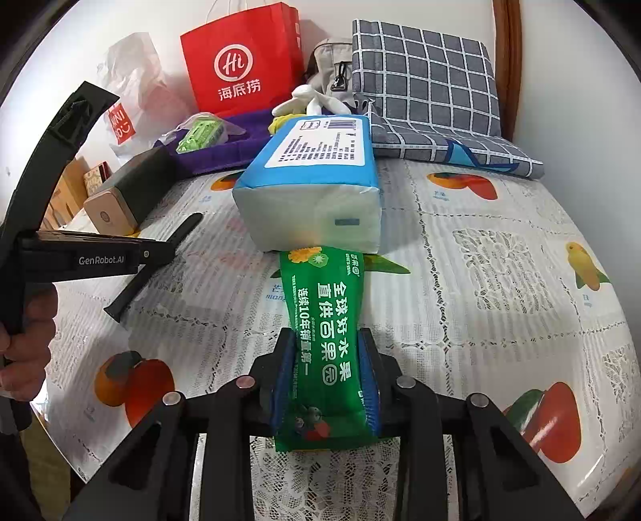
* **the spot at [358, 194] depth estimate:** 130 mm
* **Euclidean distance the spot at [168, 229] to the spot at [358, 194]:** 200 mm
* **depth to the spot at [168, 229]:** 215 mm
